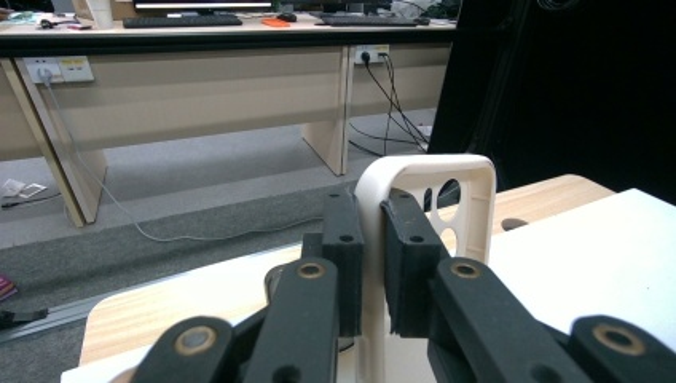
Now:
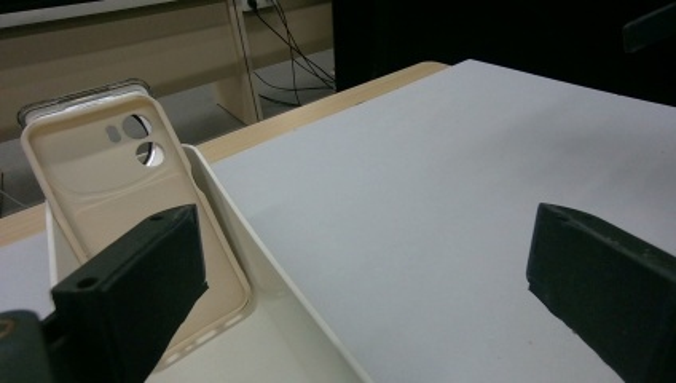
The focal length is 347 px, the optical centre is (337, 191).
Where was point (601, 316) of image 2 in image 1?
on the gripper
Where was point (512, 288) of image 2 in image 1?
out of view
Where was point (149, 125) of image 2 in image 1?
hidden
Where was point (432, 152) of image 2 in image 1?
hidden
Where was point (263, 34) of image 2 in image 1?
[367, 85]
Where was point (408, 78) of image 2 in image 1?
[558, 195]
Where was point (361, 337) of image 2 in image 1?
out of view
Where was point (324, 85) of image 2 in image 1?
[411, 140]
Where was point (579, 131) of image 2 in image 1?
out of view
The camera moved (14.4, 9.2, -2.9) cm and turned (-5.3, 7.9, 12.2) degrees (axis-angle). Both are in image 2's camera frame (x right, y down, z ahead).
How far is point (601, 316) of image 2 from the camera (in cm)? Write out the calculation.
In image 1: it moves with the camera, so can't triangulate
Depth by eye ≈ 7.1 cm
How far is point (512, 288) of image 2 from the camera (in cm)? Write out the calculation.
In image 1: out of view, so can't triangulate
Depth by eye ≈ 25.9 cm
